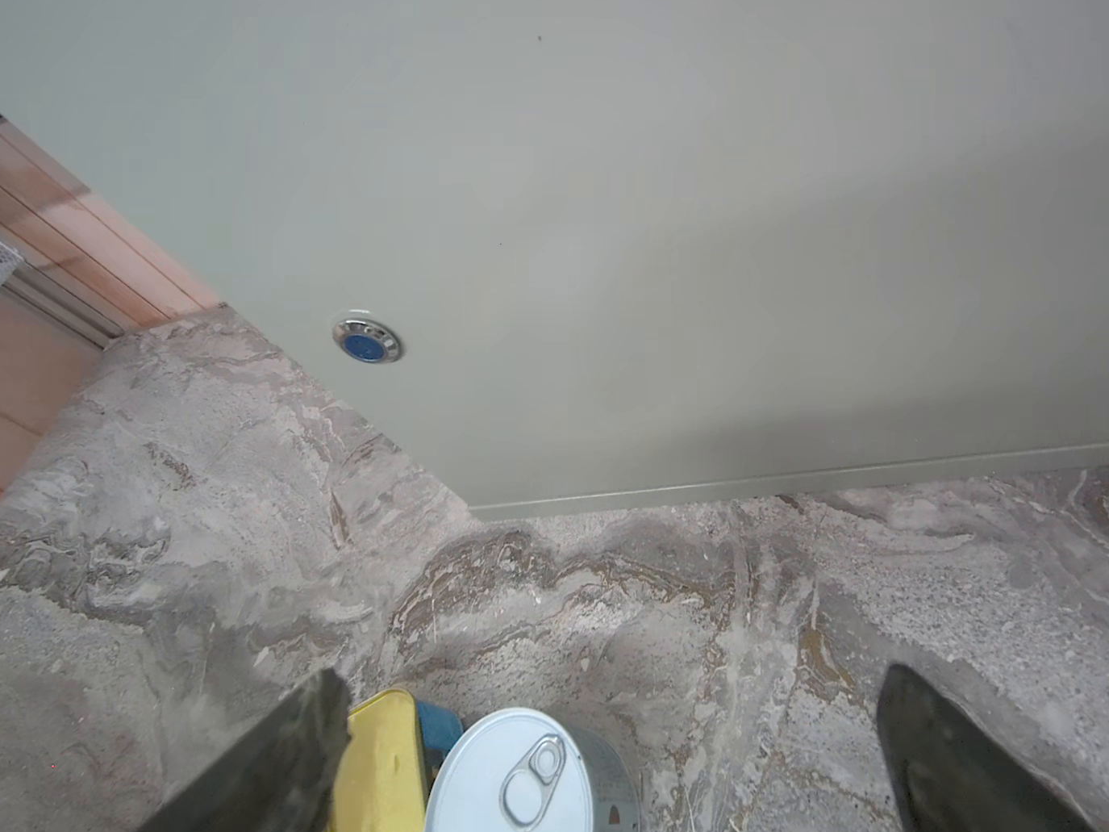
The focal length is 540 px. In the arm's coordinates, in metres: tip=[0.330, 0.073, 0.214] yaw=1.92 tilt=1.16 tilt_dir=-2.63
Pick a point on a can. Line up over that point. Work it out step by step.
Can: at (535, 806)
Spot straight below the gripper: (756, 781)
Gap right in the picture: about -0.081 m
Gap up in the picture: about -0.009 m
Picture right, in the arm's axes = (cos(yaw), sin(yaw)) = (cos(1.92), sin(1.92)) = (-0.342, 0.940)
Picture up, in the arm's axes = (-sin(yaw), cos(yaw)) = (-0.940, -0.342)
Move = gap right * picture right + gap up * picture up = -0.081 * (-0.342, 0.940) + (-0.009) * (-0.940, -0.342) = (0.036, -0.073) m
Target = tip + move = (0.330, 0.073) + (0.036, -0.073) = (0.366, 0.000) m
Distance to move = sqrt(0.036^2 + (-0.073)^2) = 0.081 m
Lined up to begin with (within 0.02 m)? 0.081 >= 0.02, so no
